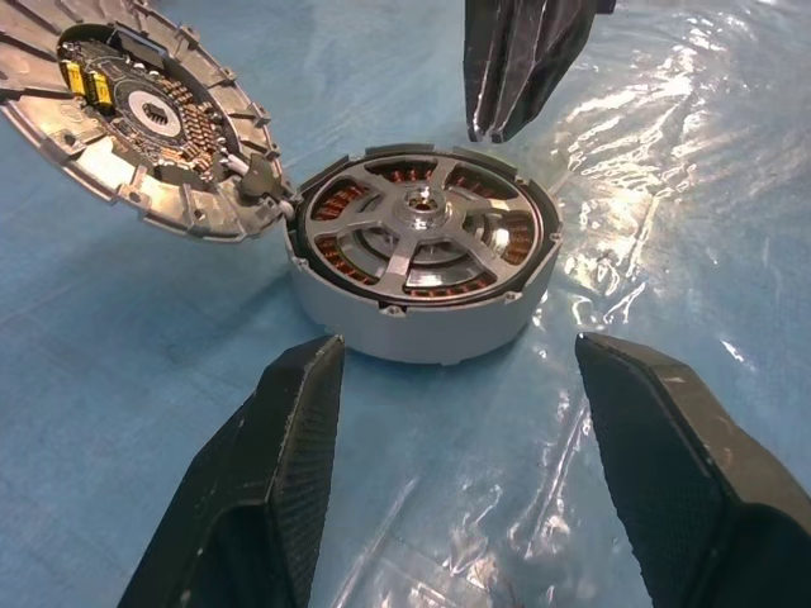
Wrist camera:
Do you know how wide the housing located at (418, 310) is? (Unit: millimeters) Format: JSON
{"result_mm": 87}
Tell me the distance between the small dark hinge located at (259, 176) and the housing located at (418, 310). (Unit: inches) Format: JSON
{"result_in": 2.8}
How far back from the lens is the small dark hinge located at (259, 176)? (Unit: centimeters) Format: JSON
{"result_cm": 16.1}
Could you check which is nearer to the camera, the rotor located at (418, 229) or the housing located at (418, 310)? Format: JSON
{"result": "housing"}
